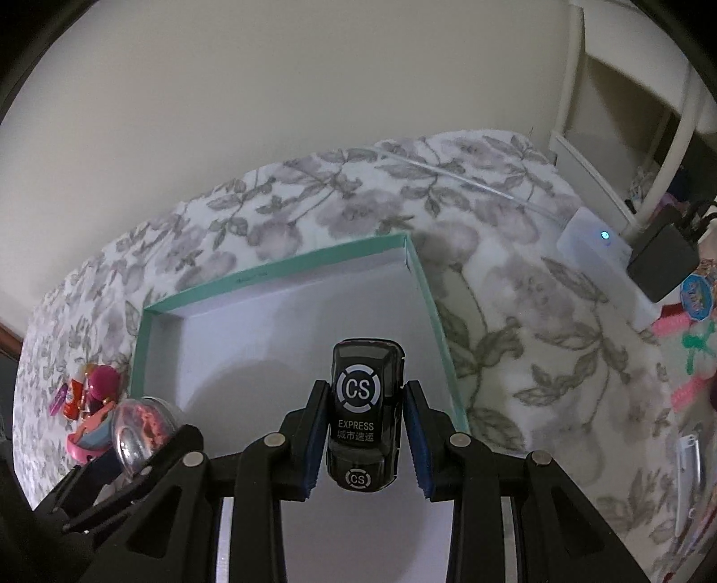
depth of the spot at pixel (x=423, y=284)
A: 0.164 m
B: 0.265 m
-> A
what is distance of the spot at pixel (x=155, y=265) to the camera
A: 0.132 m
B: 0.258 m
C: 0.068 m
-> B
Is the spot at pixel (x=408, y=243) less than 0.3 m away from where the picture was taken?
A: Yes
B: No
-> A
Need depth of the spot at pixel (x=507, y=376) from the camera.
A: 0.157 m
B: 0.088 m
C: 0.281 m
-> A
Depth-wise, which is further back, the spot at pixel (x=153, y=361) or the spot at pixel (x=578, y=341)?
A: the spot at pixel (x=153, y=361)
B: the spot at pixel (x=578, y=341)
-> A
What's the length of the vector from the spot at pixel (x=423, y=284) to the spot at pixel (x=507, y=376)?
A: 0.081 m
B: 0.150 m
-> A
